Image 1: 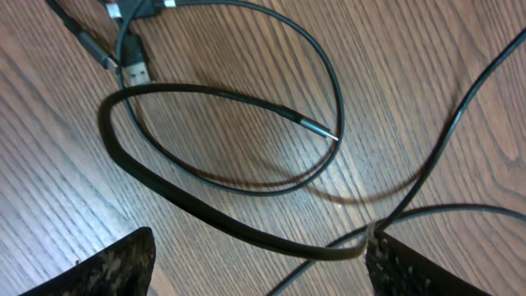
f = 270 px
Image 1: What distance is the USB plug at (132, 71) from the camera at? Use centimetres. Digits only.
16.9
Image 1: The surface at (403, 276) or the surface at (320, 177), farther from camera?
surface at (320, 177)
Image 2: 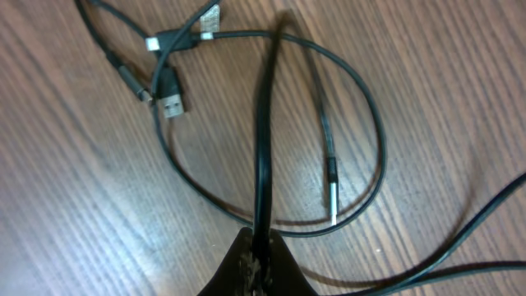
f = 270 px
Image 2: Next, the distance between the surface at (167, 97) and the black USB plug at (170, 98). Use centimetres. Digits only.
0.2
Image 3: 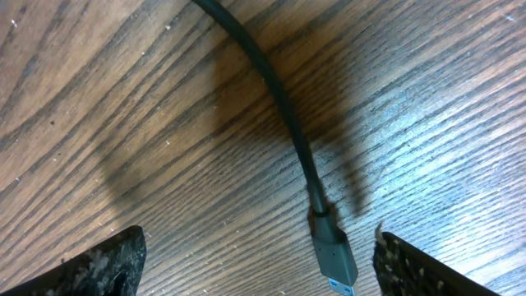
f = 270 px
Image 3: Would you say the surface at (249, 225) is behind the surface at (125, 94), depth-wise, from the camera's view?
Yes.
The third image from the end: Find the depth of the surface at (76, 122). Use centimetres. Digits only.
17.4
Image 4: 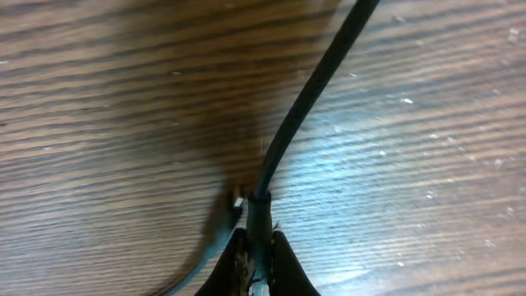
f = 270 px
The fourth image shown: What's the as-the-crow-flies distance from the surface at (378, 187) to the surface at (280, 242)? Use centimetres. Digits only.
4.7
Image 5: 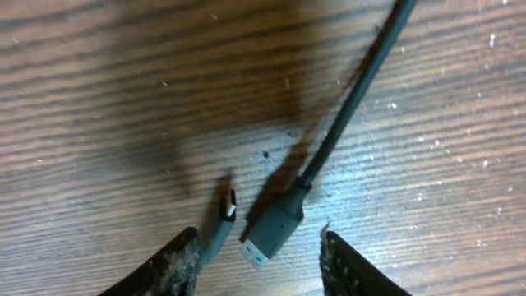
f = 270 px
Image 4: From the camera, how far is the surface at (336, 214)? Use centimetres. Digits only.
11.0
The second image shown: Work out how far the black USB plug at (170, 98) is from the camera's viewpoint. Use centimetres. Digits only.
16.8
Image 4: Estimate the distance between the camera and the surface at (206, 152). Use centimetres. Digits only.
9.7
